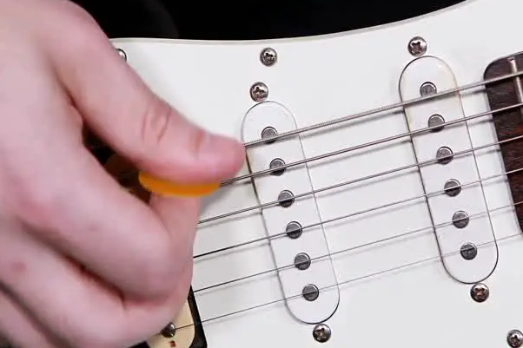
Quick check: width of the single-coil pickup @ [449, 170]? 0.02 metres
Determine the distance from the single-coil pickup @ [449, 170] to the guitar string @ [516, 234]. 0.03 metres
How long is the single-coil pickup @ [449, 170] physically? 0.07 metres
